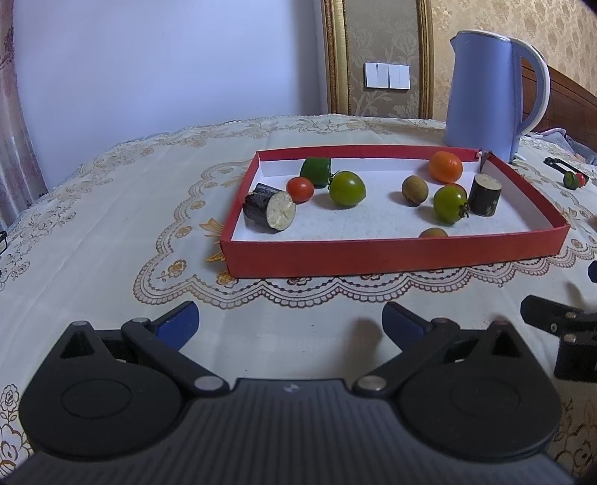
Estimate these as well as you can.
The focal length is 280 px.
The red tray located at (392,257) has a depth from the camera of 7.1 inches.
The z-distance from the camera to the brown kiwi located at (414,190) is 10.0 inches.
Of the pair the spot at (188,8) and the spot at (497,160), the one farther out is the spot at (188,8).
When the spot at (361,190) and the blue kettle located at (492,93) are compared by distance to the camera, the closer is the spot at (361,190).
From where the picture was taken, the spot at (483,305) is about 6.2 inches away.
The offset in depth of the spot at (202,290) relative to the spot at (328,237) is -1.6 inches.
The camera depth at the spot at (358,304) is 6.8 inches.
